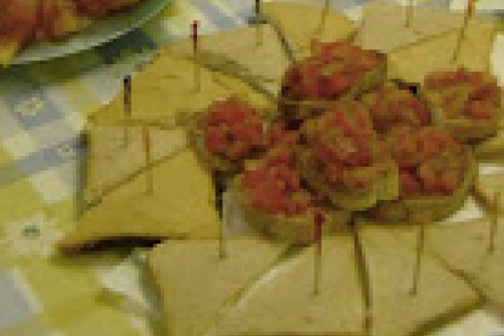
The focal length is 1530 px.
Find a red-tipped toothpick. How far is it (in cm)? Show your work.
Position in the image: (317, 248)
Edge pixels: (316, 294), (319, 212)
Size in the image = √((319 − 316)² + (294 − 212)²) = 82 px
True size ≈ 5.0 cm
Distance = focal length × true size ÷ size in the image = 1530 × 5.0 ÷ 82 = 93.3 cm
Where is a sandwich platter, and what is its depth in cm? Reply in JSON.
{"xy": [358, 190], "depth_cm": 96.8}
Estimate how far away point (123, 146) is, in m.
1.027
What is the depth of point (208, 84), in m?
1.087
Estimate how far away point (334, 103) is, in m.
1.038
